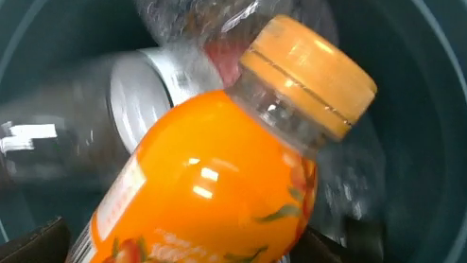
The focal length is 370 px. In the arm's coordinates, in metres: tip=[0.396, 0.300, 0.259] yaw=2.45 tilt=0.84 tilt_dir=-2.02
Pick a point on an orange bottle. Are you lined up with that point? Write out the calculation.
Orange bottle: pixel (210, 201)
Spot straight below the gripper: (177, 226)
Error right in the picture ≈ 0.023 m
Error up in the picture ≈ 0.016 m
Picture right, in the arm's axes = (cos(yaw), sin(yaw)) = (cos(2.45), sin(2.45)) = (-0.770, 0.638)
Picture up, in the arm's axes = (-sin(yaw), cos(yaw)) = (-0.638, -0.770)
Move = error right × picture right + error up × picture up = 0.023 × (-0.770, 0.638) + 0.016 × (-0.638, -0.770) = (-0.028, 0.002) m
Goal = tip + move = (0.396, 0.300) + (-0.028, 0.002) = (0.368, 0.302) m
Distance to move = √((-0.028)² + 0.002²) = 0.028 m
Lined up (within 0.02 m)? 0.028 ≥ 0.02, so no
